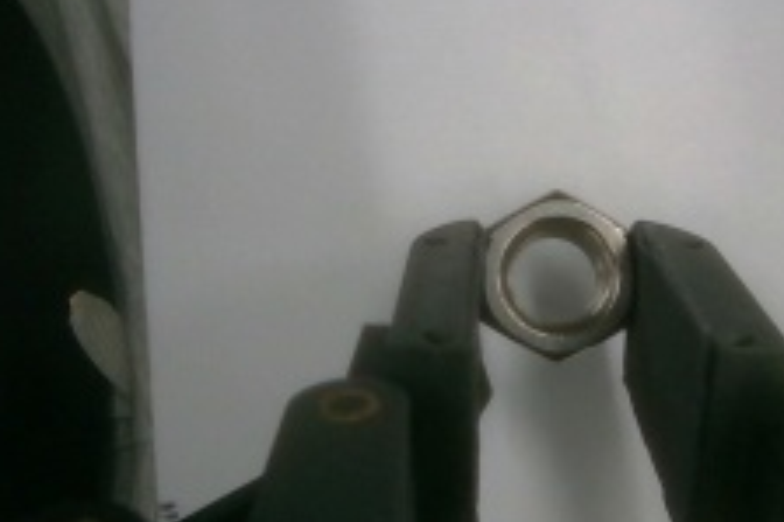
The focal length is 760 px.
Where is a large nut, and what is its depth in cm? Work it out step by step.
Pixel: (554, 218)
Endpoints: (558, 194), (558, 359)
Size in the image = 359 - 194 = 165 px
Actual size ~ 2.0 cm
Distance from the camera = focal length * actual size / size in the image = 760 * 2.0 / 165 = 9.2 cm
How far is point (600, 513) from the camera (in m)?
0.123
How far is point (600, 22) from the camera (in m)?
0.133
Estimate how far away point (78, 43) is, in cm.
19.8
